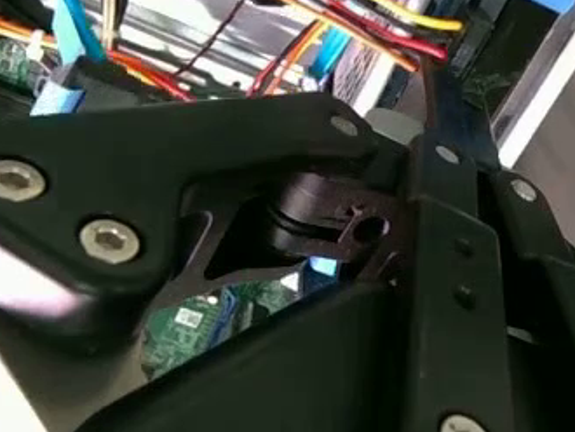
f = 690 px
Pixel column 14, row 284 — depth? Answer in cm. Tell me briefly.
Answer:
In this image, the depth of pixel column 14, row 284 is roughly 7.1 cm.
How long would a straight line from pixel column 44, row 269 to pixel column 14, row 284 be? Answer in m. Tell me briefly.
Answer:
distance from pixel column 44, row 269 to pixel column 14, row 284 is roughly 0.004 m
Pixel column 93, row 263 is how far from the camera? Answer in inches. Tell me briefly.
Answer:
In camera coordinates, pixel column 93, row 263 has a depth of 2.8 in.
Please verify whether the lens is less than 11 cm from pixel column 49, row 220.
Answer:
yep
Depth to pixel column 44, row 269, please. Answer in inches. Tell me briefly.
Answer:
Pixel column 44, row 269 lies at roughly 2.7 in from the camera.
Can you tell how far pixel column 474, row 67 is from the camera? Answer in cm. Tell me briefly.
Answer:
Along the camera's viewing axis, pixel column 474, row 67 is 15.7 cm out.
